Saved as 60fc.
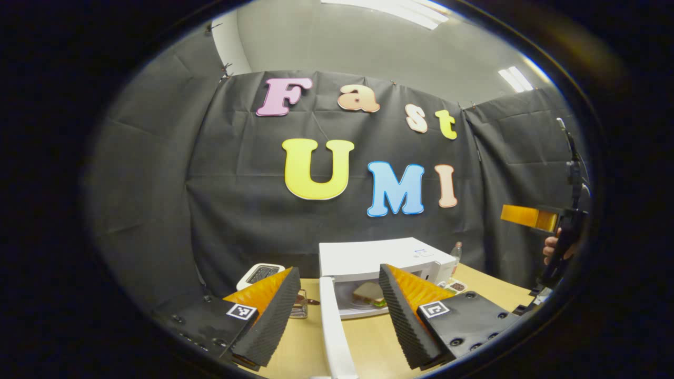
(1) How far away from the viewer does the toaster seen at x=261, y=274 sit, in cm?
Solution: 47.0 cm.
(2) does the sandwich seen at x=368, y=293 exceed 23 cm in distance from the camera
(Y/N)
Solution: Y.
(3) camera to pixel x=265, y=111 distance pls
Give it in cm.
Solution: 76.0 cm.
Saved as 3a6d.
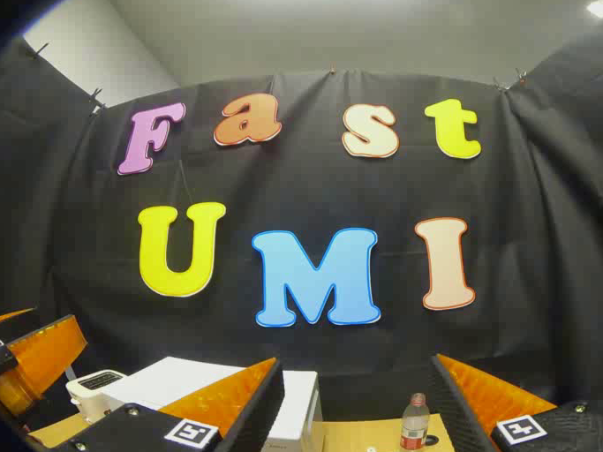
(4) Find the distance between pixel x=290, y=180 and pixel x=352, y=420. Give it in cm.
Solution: 87.7 cm.
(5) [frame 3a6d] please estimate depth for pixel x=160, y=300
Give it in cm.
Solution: 81.3 cm.
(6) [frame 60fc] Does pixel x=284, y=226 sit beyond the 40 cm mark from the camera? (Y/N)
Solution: Y.
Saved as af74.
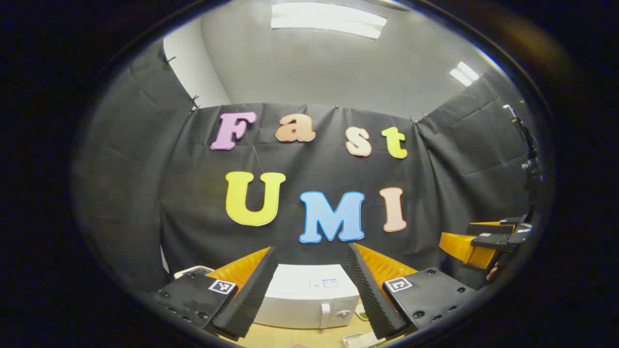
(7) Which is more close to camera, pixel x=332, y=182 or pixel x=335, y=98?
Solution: Pixel x=332, y=182.
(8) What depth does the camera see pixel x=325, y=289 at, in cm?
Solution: 36.1 cm.
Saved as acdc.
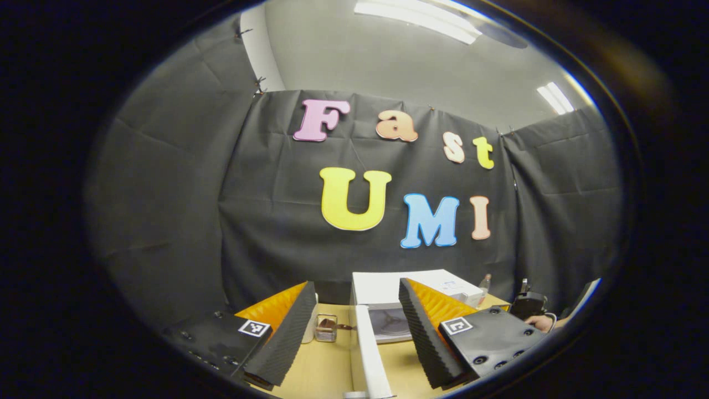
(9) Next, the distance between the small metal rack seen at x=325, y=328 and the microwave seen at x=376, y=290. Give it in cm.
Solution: 23.9 cm.
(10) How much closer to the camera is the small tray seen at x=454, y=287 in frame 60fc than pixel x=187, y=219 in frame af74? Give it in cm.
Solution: 13.6 cm.
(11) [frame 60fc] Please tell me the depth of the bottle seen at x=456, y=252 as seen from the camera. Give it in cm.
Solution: 62.4 cm.
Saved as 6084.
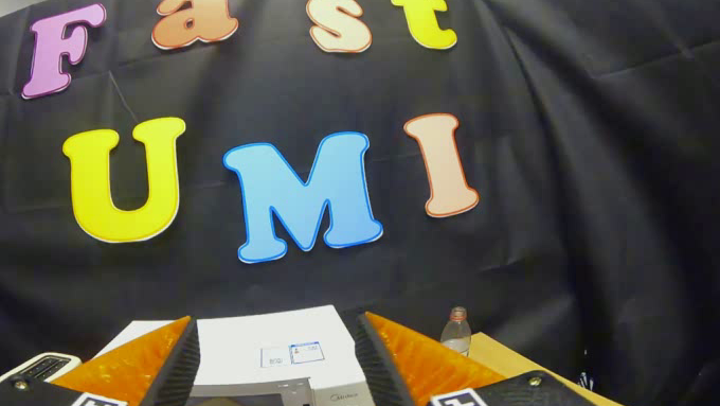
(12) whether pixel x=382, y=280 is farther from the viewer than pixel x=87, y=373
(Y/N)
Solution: Y.
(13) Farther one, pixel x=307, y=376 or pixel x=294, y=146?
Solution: Pixel x=294, y=146.
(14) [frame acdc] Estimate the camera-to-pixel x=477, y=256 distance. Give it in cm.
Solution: 86.6 cm.
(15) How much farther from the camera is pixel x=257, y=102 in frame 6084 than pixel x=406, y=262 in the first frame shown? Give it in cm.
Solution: 33.4 cm.
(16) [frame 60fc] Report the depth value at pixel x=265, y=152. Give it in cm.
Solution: 74.3 cm.
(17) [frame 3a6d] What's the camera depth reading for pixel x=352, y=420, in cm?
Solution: 67.1 cm.
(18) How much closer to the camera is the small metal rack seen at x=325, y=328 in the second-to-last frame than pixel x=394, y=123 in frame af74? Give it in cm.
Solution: 61.9 cm.
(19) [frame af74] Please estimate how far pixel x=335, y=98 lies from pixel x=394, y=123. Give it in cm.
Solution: 154.3 cm.
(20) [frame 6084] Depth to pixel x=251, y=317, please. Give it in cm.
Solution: 63.0 cm.
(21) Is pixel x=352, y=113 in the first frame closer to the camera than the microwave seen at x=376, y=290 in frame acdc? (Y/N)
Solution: N.
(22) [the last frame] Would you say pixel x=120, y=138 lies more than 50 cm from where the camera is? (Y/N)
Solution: Y.
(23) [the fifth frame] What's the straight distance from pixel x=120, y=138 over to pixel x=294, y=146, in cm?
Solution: 43.7 cm.
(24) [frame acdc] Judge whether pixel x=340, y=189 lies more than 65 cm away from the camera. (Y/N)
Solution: Y.
